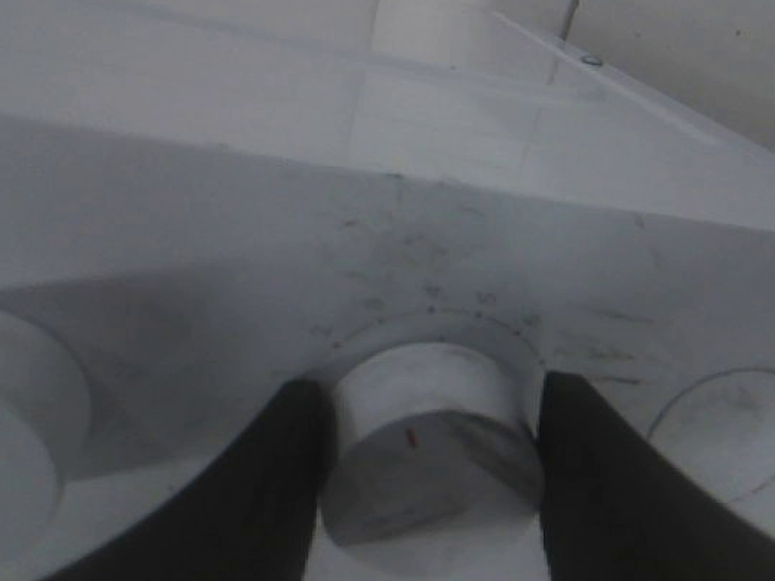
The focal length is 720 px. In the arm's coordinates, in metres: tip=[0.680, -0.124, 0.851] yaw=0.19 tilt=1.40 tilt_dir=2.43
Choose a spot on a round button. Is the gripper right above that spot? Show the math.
Round button: pixel (730, 422)
Going straight down, the gripper lands at: (426, 428)
Offset right in the image ≈ -0.008 m, ignoring height (the point only appears right of the landing spot because of the viewpoint)
Offset up in the image ≈ 0.009 m
Image right, in the arm's axes = (cos(yaw), sin(yaw)) = (cos(0.19), sin(0.19)) = (0.982, 0.189)
Image up, in the arm's axes = (-sin(yaw), cos(yaw)) = (-0.189, 0.982)
Move = offset right × image right + offset up × image up = -0.008 × (0.982, 0.189) + 0.009 × (-0.189, 0.982) = (-0.010, 0.007) m
New position = tip + move = (0.680, -0.124) + (-0.010, 0.007) = (0.670, -0.117) m
Length of the move = √((-0.010)² + 0.007²) = 0.012 m
Lined up (within 0.02 m)? 0.012 < 0.02, so yes
